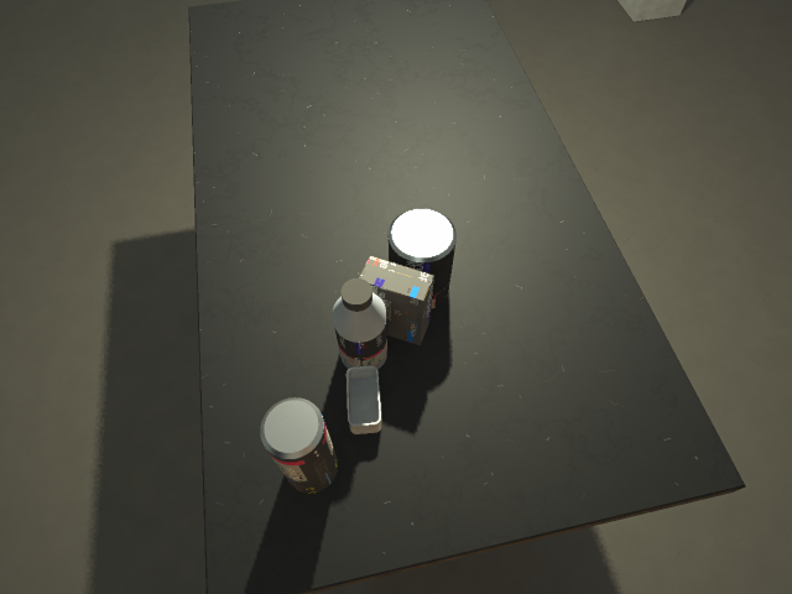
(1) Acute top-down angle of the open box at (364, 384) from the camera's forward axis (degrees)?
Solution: 4
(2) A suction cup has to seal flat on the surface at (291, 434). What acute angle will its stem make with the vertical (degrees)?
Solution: 0
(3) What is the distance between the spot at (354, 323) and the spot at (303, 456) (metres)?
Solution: 0.142
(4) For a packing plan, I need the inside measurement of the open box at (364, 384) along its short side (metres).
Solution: 0.031
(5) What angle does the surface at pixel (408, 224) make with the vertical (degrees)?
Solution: 90
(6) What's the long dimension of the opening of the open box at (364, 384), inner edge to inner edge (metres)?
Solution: 0.062
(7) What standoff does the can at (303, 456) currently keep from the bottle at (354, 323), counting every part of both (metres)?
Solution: 0.087
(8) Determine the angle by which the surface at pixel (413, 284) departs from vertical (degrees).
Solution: 90
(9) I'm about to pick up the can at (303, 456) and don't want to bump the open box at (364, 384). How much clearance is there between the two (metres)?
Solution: 0.028
